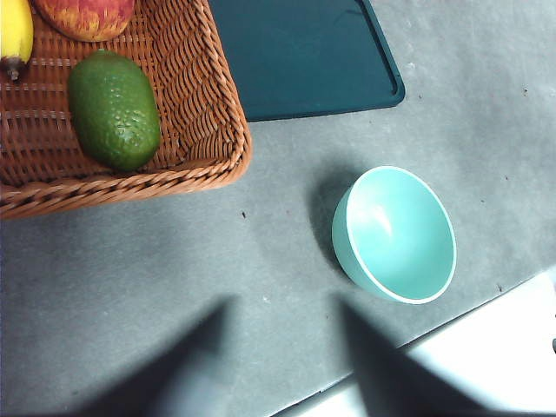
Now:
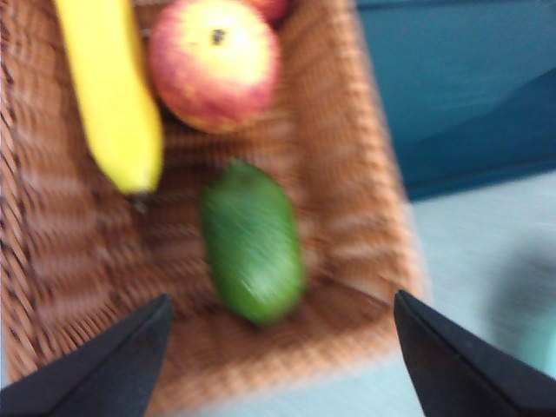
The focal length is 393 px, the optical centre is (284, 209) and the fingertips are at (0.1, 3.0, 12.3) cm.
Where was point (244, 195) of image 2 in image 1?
[109, 65]
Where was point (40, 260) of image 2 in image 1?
out of view
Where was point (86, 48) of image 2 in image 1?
out of view
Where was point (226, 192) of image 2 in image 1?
[93, 63]
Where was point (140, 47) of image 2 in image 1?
out of view
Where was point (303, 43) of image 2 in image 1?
out of view
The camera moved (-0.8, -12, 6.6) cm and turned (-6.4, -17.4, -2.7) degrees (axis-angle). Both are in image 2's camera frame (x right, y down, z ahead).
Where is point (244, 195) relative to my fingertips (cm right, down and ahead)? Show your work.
In image 1: (109, 65)
Lens distortion: small
Without the rotation = (109, 65) rotated by (6.4, 17.4, 2.7) degrees = (241, 22)
Disparity in y = 22 − 195 = -173 px
Pixels from centre = 22 − 209 = -187 px
Depth = (focal length × move down − pixels from centre × move ahead) ÷ disparity = (393 × (-12) − (-187) × 6.6) ÷ (-173) = (-4716 − (-1234.2)) ÷ (-173) = -3481.8 ÷ (-173) = 20.1 cm
Right of the camera = (x − centre x) × depth ÷ focal length = (244 − 284) × 20.1 ÷ 393 = -2.0 cm
Down from the camera = (y − centre y) × depth ÷ focal length = (195 − 209) × 20.1 ÷ 393 = -0.7 cm
From the fingertips = (right, down, depth) − fingertips = (-2.0, -0.7, 20.1) − (0.1, 3.0, 12.3) = (-2.1, -3.7, 7.8) cm
Between the fingers? no
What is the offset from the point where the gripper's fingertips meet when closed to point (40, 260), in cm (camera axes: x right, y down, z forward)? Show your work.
In image 1: out of view, so can't triangulate
Depth by eye ≈ 18.5 cm
Right of the camera = (x − centre x) × depth ÷ focal length = (40 − 284) × 18.5 ÷ 393 = -11.5 cm
Down from the camera = (y − centre y) × depth ÷ focal length = (260 − 209) × 18.5 ÷ 393 = 2.4 cm
From the fingertips = (right, down, depth) − fingertips = (-11.5, 2.4, 18.5) − (0.1, 3.0, 12.3) = (-11.6, -0.6, 6.2) cm
Between the fingers? no
